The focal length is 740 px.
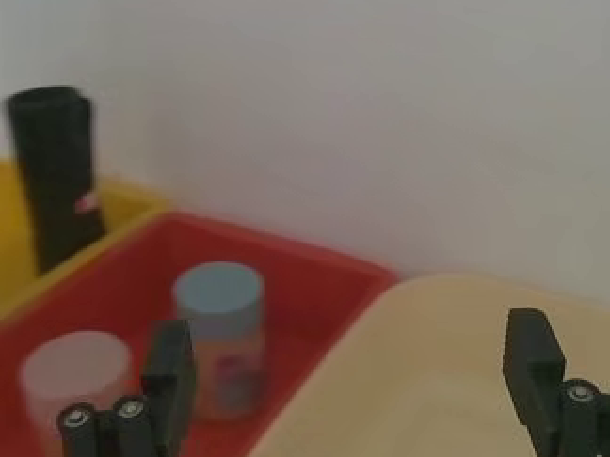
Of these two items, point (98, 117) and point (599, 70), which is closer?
point (599, 70)

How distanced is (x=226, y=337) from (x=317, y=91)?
0.159 meters

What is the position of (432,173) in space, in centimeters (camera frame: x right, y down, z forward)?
(7.5, -3.3, 43.7)

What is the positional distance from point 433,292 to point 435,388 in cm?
6.2

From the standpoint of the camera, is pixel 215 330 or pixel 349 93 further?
pixel 349 93

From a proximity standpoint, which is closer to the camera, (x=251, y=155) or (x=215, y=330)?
(x=215, y=330)

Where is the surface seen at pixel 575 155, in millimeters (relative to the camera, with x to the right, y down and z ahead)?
(144, -39, 388)

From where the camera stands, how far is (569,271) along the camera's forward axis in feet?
1.369

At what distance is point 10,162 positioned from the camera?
564 mm

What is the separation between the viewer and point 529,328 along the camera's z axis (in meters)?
0.170

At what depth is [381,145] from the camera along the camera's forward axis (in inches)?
17.54

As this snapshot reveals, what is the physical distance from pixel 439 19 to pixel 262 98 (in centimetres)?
13.1

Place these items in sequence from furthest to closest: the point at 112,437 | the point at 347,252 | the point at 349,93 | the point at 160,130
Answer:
the point at 160,130
the point at 347,252
the point at 349,93
the point at 112,437

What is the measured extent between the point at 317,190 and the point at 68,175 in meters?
0.157

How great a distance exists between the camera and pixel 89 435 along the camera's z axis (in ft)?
0.485

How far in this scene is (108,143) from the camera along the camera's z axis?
1.848 ft

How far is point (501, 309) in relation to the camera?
1.399 ft

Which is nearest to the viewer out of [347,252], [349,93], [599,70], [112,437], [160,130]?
[112,437]

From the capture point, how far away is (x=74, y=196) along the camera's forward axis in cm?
47.1

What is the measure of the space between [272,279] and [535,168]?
0.183m

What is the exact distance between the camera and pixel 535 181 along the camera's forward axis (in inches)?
16.00

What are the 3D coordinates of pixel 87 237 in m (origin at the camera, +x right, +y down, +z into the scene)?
(-0.142, 0.006, 0.487)

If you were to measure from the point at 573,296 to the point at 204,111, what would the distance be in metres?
0.264
